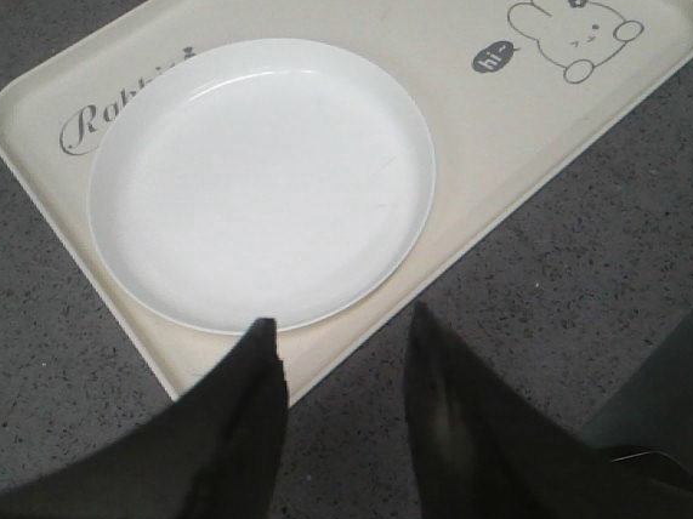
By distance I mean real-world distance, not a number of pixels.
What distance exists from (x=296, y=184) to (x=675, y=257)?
0.654 feet

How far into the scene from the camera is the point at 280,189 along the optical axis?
0.330 meters

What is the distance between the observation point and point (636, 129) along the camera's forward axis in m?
0.334

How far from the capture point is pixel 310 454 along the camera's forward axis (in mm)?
273

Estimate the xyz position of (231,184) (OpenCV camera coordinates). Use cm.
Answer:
(-6.5, -4.2, 33.3)

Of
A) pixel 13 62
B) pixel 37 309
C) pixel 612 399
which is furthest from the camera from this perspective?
pixel 13 62

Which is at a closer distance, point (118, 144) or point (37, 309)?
point (37, 309)

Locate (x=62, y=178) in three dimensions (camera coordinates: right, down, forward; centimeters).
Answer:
(-16.4, -4.7, 34.6)

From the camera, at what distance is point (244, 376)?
92 mm

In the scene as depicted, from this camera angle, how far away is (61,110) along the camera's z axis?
0.368 m

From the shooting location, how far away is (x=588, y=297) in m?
0.295

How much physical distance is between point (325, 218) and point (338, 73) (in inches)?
3.73

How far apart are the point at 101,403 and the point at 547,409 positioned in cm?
20.8

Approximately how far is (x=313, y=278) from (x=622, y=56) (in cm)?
23.1

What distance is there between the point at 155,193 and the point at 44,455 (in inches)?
5.54

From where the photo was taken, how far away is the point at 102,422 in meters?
0.287

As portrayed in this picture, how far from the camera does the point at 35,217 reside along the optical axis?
0.339 metres

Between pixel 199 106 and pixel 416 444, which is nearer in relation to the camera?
pixel 416 444

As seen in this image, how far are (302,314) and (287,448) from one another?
0.061 metres

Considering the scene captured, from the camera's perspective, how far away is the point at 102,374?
29.7cm

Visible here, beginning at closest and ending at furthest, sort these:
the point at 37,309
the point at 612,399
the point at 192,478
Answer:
the point at 192,478 → the point at 612,399 → the point at 37,309

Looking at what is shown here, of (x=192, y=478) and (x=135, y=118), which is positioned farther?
(x=135, y=118)

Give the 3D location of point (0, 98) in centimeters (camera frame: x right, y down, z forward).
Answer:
(-21.0, -9.8, 36.1)
